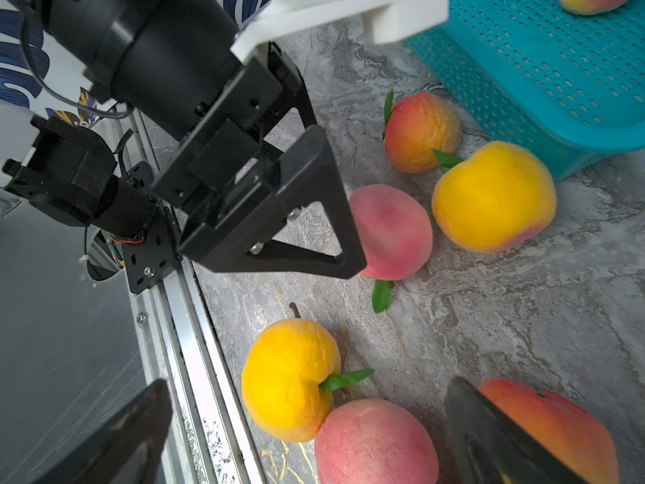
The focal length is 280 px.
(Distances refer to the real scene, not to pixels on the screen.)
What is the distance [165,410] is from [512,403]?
0.18m

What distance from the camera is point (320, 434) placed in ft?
0.63

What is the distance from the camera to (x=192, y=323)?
1.021ft

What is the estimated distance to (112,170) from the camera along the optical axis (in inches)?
12.48

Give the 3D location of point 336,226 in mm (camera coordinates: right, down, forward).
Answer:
(6, -7, 125)

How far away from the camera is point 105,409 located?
0.30 meters

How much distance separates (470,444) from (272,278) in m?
0.24

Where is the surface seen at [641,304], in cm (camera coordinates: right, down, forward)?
(22.8, 4.1, 21.2)

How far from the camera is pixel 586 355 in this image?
210mm

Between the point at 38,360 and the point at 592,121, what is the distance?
66.7cm

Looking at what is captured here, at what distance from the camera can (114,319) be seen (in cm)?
34.0

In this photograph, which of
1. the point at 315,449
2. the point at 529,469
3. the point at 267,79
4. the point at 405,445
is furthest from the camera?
the point at 315,449

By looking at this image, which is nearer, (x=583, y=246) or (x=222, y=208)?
(x=222, y=208)

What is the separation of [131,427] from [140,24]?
12.3cm

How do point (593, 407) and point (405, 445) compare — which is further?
point (593, 407)

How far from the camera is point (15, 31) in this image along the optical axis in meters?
0.40

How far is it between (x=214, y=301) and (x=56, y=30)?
0.26 metres

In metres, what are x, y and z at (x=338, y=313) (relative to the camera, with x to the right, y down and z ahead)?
(0.014, 0.063, 0.270)

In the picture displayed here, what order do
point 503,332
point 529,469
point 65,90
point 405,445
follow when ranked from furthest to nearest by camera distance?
point 65,90, point 503,332, point 405,445, point 529,469

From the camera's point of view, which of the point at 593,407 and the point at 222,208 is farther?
the point at 593,407

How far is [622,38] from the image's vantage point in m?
0.28

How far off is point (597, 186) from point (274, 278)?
0.987 feet

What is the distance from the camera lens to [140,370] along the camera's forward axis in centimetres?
30.5
